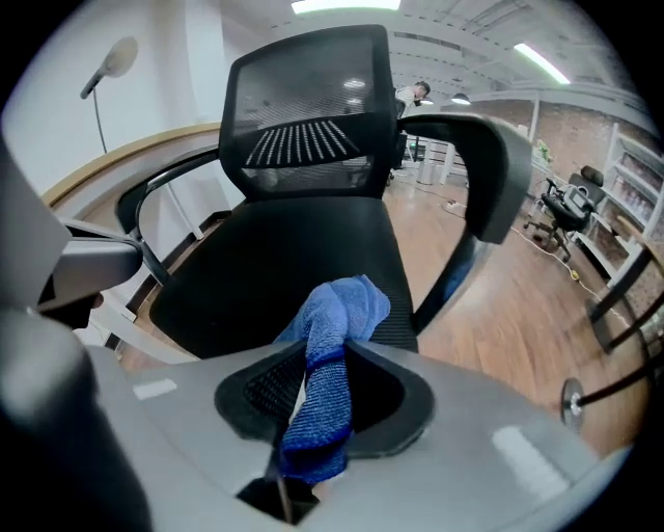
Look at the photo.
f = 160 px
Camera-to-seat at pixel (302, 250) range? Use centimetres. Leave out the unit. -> 29.3
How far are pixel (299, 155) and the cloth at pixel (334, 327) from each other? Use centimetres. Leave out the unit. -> 43.3
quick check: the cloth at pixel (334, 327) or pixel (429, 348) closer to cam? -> cloth at pixel (334, 327)
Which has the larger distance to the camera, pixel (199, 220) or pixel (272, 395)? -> pixel (199, 220)
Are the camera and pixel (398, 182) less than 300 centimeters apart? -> Yes
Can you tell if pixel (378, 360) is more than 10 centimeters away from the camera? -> No
